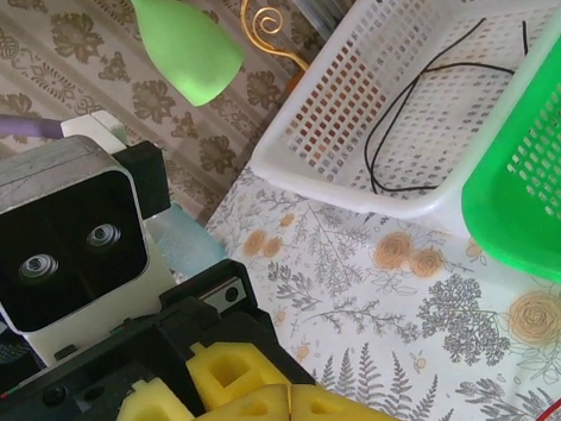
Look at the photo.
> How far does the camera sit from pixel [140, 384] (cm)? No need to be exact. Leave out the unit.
12
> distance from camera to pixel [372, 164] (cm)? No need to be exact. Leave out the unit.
51
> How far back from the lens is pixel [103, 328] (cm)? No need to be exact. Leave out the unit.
15
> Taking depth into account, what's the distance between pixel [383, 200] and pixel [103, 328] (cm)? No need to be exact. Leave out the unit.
22
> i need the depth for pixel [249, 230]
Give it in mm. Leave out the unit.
630
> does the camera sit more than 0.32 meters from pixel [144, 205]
no
